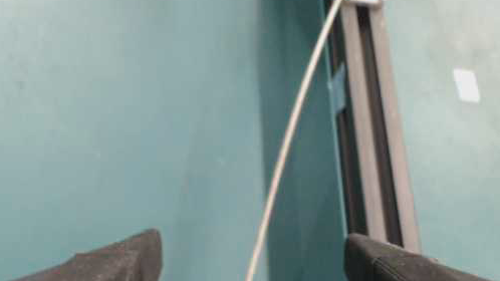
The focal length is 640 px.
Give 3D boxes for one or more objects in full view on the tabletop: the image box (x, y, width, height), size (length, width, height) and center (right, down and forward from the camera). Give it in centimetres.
- clear tape piece: [328, 63, 18, 51]; [1.8, 0.3, 3.0]; [3.5, -1.5, 27.7] cm

